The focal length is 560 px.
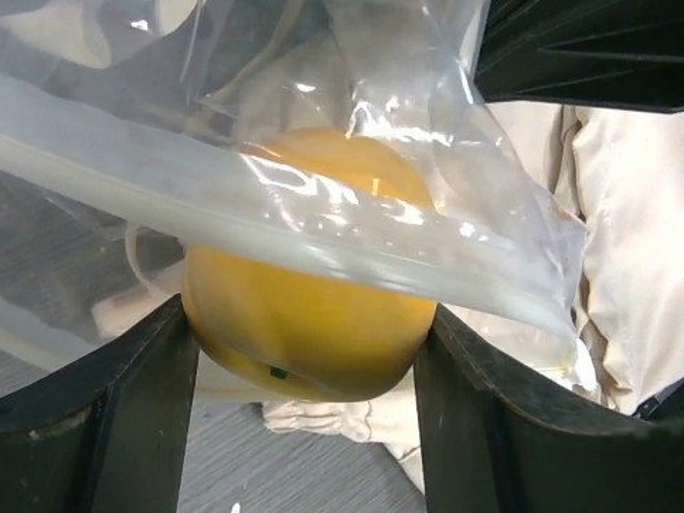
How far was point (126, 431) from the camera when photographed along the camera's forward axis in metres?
0.09

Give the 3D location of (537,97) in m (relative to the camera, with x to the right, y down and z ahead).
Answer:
(0.065, -0.053, 0.187)

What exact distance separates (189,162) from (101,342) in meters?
0.14

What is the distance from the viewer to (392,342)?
0.12 metres

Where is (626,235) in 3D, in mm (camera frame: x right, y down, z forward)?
(161, -12, 323)

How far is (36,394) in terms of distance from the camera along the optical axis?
80 millimetres

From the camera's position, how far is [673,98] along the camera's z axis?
0.18 metres

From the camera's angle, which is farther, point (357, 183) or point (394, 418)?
point (394, 418)

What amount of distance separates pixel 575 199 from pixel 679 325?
0.12m

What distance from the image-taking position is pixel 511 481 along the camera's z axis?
0.07 meters

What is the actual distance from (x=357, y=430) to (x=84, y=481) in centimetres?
18.5

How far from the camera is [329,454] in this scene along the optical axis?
10.89 inches

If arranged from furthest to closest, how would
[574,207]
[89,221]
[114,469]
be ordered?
1. [574,207]
2. [89,221]
3. [114,469]

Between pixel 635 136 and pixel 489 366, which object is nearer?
pixel 489 366

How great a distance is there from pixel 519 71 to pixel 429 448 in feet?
0.39

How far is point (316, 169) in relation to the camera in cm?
11.7

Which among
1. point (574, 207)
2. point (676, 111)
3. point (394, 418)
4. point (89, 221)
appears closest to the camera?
point (676, 111)

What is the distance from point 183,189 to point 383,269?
0.134 ft

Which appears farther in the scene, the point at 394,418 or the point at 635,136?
the point at 635,136

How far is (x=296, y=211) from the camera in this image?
0.10m

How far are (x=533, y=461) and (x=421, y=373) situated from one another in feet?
0.20

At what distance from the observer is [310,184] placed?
10.8 centimetres

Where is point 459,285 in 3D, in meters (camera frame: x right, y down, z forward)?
(0.024, 0.006, 0.118)
